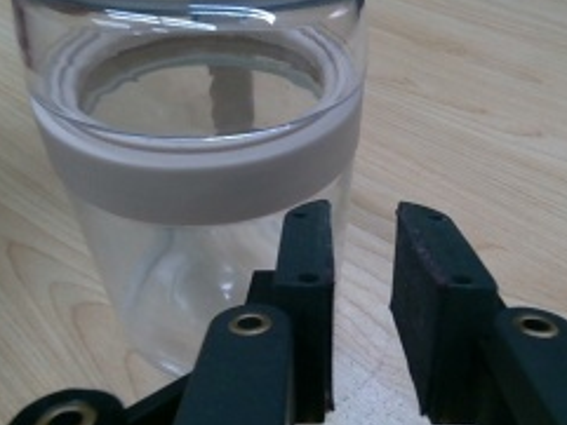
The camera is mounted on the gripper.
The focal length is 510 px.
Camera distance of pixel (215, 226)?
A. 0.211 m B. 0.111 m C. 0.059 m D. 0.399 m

B

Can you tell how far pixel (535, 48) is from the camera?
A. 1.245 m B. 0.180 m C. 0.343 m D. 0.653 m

C

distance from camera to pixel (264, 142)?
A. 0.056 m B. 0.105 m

B

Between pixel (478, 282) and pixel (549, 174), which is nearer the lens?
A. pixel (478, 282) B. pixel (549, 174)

A

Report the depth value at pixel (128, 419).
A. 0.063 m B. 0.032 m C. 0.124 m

A

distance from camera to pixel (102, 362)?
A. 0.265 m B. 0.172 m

B

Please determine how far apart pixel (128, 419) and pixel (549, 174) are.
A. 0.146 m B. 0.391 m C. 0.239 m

C

